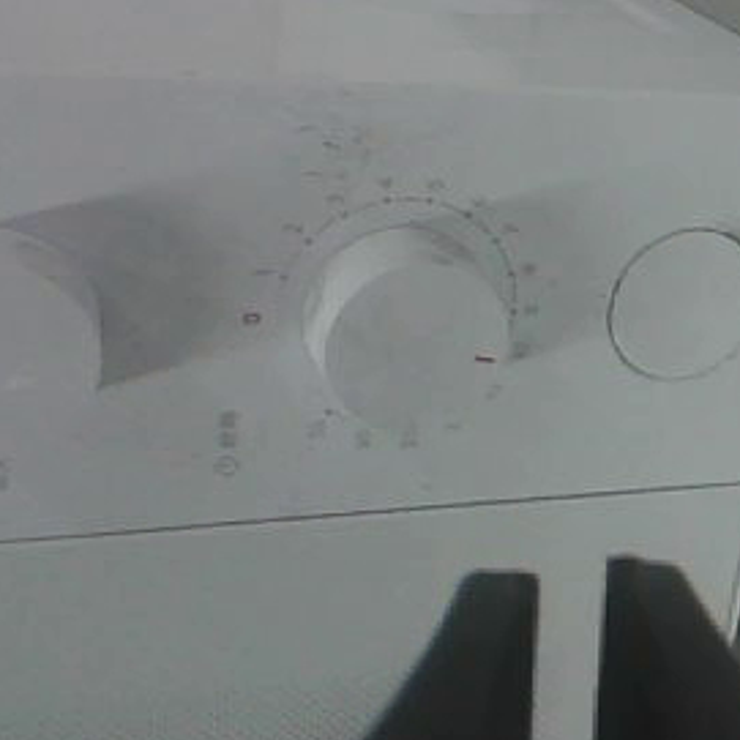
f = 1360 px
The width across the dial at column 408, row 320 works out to 3.5cm.
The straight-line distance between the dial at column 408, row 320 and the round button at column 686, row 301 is 6.5cm.
